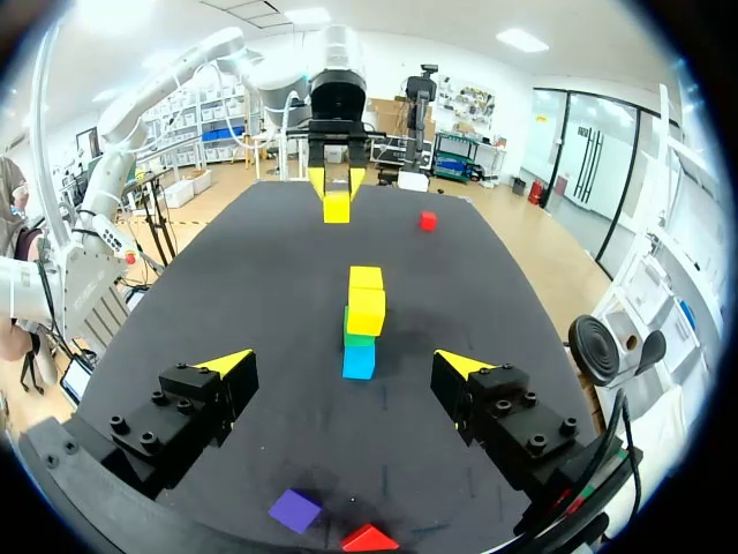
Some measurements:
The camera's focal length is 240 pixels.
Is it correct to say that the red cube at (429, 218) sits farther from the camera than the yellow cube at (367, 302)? yes
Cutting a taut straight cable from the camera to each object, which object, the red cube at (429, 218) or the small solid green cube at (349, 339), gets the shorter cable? the small solid green cube
